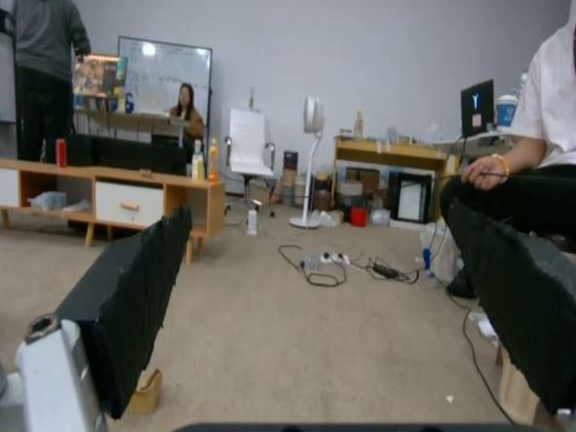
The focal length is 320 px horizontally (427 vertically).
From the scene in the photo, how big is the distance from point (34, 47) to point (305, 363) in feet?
9.462

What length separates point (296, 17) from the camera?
184.98 inches

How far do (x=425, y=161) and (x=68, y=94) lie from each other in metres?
3.881

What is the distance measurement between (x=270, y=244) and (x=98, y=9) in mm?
4426

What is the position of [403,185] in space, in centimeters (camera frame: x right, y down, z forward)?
(143.0, -28.4, 386.6)

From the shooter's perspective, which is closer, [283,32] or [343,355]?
[343,355]

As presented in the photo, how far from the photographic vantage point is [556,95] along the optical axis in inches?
41.83

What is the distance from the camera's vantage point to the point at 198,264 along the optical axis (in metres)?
2.035

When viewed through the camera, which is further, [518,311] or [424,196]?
[424,196]

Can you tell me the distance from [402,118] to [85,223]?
4.100 meters

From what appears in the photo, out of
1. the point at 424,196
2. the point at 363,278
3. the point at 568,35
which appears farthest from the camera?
the point at 424,196

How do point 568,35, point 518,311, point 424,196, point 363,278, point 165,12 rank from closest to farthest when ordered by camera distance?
point 518,311 → point 568,35 → point 363,278 → point 424,196 → point 165,12

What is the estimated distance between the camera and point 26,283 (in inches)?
61.04

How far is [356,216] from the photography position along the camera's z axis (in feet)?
11.835

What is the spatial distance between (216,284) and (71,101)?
6.777 ft

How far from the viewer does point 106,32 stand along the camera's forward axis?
497.7cm

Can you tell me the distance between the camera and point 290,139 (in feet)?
15.978

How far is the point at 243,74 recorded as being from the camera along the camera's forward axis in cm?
487.1

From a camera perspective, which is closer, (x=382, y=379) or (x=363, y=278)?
(x=382, y=379)

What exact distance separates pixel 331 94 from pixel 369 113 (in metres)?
0.597

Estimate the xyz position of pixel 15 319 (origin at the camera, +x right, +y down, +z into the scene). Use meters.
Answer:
(-1.063, 0.304, 1.265)

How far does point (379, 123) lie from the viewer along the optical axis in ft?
15.450

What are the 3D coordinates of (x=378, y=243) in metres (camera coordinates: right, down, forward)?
(0.855, 0.192, 2.966)
